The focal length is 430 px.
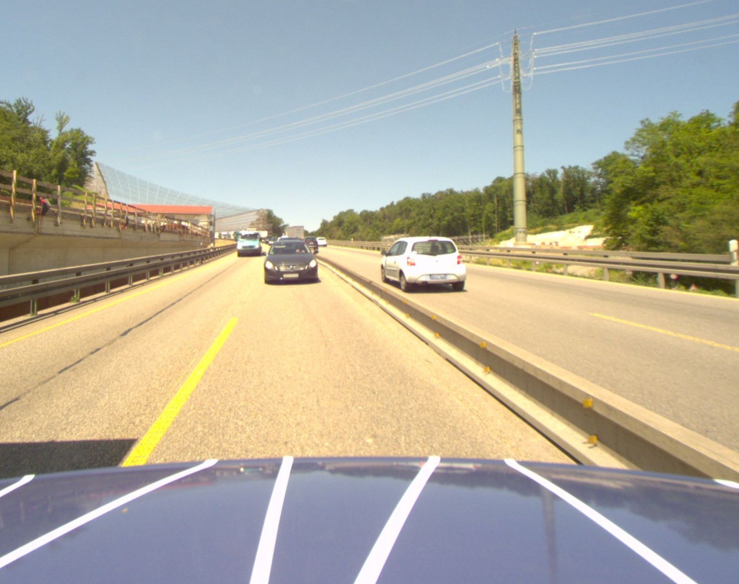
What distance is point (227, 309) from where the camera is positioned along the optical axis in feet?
32.5

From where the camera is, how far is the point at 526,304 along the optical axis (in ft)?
35.3

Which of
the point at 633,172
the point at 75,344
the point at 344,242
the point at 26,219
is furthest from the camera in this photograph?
the point at 633,172

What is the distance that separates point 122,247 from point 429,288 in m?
25.6

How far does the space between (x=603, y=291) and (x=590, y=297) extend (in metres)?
1.43

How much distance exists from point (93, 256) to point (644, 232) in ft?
197

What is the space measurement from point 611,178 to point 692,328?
7881 cm

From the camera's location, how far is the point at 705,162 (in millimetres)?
58195

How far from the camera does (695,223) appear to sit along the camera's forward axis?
5305 cm

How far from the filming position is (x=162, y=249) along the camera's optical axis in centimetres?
3893

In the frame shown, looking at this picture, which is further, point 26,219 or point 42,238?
point 42,238

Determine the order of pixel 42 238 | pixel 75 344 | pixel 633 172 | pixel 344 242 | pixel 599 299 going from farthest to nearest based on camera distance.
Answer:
1. pixel 633 172
2. pixel 344 242
3. pixel 42 238
4. pixel 599 299
5. pixel 75 344

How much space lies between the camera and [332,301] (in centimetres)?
1116

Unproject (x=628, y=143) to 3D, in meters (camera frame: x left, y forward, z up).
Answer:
(-39.89, 76.38, 24.26)

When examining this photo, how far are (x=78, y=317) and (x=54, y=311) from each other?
7.17 feet

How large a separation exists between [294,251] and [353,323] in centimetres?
998

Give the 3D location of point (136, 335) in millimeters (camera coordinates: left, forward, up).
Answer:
(4232, 7218, -812)

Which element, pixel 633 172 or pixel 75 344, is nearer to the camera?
pixel 75 344

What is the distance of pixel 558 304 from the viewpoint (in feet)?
35.4

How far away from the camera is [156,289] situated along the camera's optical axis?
1395 cm

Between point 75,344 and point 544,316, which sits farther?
point 544,316

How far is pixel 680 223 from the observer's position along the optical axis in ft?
184

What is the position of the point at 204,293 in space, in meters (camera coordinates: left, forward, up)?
(5.26, 12.86, -0.06)
